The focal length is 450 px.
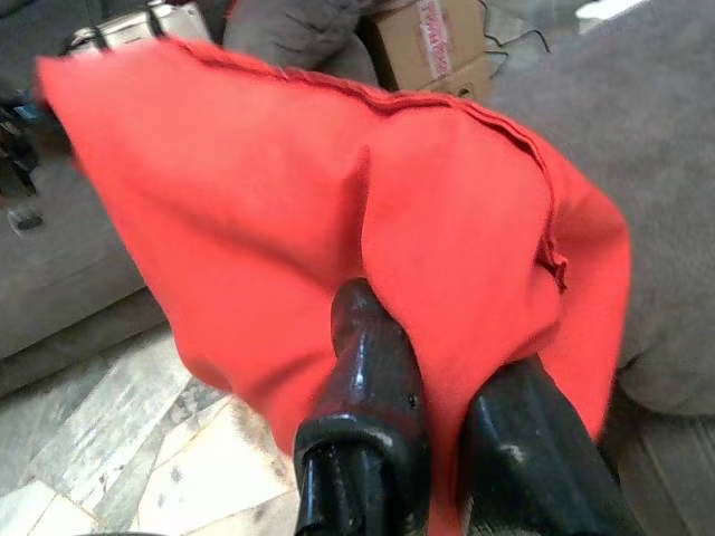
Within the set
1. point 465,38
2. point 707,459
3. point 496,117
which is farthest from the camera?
point 465,38

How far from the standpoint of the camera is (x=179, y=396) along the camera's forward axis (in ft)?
3.37

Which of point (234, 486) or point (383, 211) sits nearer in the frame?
point (383, 211)

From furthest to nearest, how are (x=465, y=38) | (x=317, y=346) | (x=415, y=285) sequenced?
(x=465, y=38), (x=317, y=346), (x=415, y=285)

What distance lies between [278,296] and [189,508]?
90.5 centimetres

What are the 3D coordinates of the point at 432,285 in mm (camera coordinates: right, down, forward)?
(11, 3, 66)

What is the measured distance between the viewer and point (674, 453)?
11.35 inches

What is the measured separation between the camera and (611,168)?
0.839 ft

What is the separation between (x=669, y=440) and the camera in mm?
290

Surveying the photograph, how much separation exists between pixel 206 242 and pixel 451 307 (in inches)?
3.54

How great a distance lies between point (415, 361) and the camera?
0.197 ft

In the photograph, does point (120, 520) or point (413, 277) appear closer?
point (413, 277)

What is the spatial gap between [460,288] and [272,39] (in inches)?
30.36

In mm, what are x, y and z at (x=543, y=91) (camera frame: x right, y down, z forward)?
(130, -119, 308)

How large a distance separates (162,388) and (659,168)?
1.09 meters

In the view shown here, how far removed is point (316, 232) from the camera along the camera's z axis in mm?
104

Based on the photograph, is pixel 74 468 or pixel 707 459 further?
pixel 74 468

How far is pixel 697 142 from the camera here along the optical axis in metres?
0.24

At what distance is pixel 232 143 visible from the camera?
12.5 centimetres

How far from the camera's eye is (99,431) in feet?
3.43

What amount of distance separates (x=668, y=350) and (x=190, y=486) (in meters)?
0.89

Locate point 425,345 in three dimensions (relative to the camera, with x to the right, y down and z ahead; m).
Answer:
(0.009, 0.011, 0.061)
